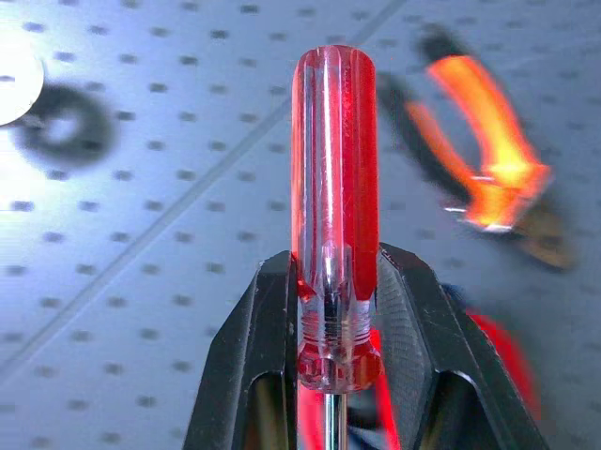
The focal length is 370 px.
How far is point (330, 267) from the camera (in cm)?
9.3
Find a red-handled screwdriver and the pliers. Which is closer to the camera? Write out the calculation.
Red-handled screwdriver: pixel (334, 112), depth: about 9.7 cm
Pliers: pixel (510, 158), depth: about 21.9 cm
Comparison: 9.7 < 21.9
Closer to the camera: red-handled screwdriver
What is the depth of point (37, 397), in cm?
21.1
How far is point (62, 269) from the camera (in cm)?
21.8
